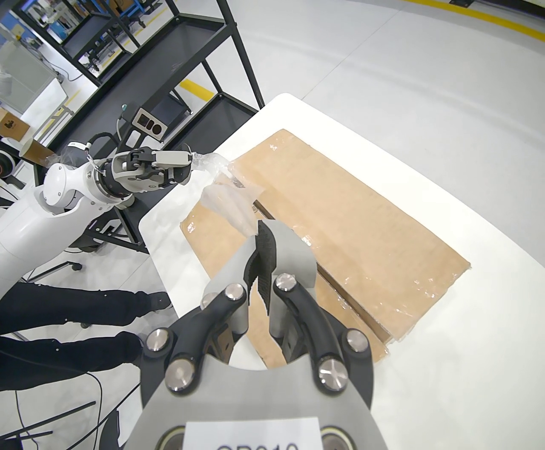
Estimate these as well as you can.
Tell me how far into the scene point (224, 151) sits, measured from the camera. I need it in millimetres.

585 mm.

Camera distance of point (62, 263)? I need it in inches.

52.6 in.

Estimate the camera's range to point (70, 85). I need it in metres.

2.945 m.

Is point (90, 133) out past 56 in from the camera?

No.

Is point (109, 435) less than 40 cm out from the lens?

No.

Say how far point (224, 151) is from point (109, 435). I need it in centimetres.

106.9 cm.

